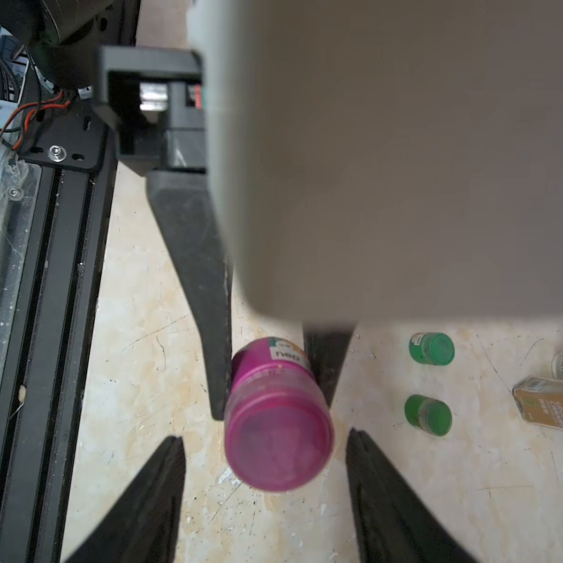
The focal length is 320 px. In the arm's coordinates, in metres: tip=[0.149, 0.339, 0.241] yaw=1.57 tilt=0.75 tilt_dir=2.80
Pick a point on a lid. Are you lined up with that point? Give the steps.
Lid: pixel (277, 449)
Spot straight below the gripper: (265, 451)
Offset right in the picture ~ 0.003 m
Offset up in the picture ~ 0.001 m
Picture right, in the arm's axes = (cos(yaw), sin(yaw)) = (cos(1.57), sin(1.57)) = (0.001, 1.000)
Picture up, in the arm's axes = (-sin(yaw), cos(yaw)) = (-1.000, 0.001)
Move = offset right * picture right + offset up * picture up = 0.003 * (0.001, 1.000) + 0.001 * (-1.000, 0.001) = (-0.001, 0.003) m
New position = tip + move = (0.149, 0.339) + (-0.001, 0.003) = (0.148, 0.342) m
Length of the move = sqrt((-0.001)**2 + 0.003**2) = 0.003 m
Lined up (within 0.02 m)? 0.003 < 0.02, so yes
